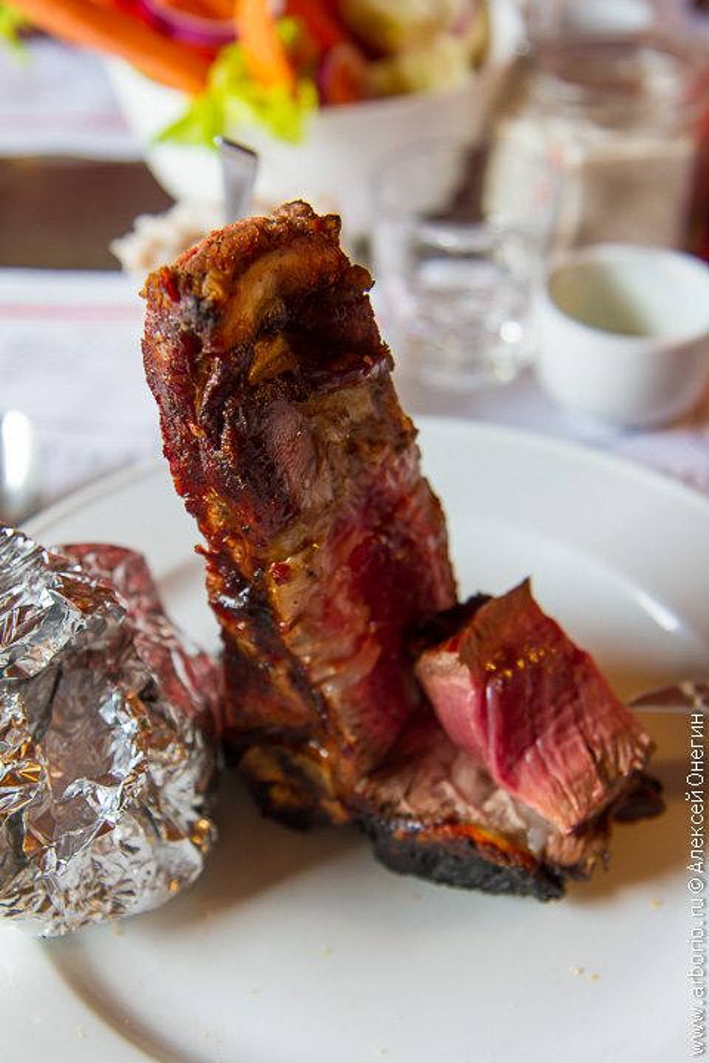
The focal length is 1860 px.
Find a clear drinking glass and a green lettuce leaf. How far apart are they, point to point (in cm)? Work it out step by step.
Clear drinking glass: pixel (458, 260), depth ≈ 65.4 cm
Green lettuce leaf: pixel (244, 102), depth ≈ 63.4 cm
Gap in the image plane ≈ 9.0 cm
Depth gap = 65.4 - 63.4 = 2.0 cm
Total distance = √(gap in the image plane² + depth gap²) = √(9.0² + 2.0²) = 9.2 cm
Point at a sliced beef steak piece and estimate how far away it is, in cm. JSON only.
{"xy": [333, 564], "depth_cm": 45.4}
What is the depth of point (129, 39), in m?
0.644
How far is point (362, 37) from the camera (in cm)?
68.3
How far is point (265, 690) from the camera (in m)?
0.468
